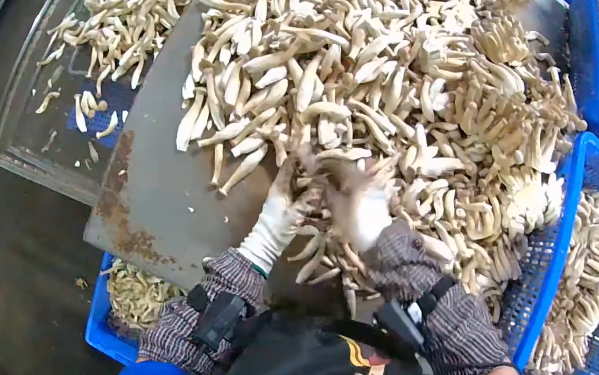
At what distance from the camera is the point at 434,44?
0.54m

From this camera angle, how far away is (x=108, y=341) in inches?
42.78

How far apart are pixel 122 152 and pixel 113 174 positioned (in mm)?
45

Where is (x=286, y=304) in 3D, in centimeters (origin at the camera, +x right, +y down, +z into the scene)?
(-2.3, 20.9, 56.6)

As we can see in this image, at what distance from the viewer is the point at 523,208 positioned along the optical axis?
49.0 cm

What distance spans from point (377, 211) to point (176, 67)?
464mm

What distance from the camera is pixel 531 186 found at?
48.8cm

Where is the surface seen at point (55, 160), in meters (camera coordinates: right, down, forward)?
(-0.733, -0.114, 0.795)

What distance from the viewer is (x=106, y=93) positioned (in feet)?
2.38

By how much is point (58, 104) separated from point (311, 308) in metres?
0.94

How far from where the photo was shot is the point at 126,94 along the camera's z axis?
0.73m

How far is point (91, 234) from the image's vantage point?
1.839 ft

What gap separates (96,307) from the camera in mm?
1026

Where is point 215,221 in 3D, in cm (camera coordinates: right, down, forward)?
(-15.2, 5.9, 58.2)

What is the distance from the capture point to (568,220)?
43.8 centimetres

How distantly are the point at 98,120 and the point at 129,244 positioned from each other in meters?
0.46
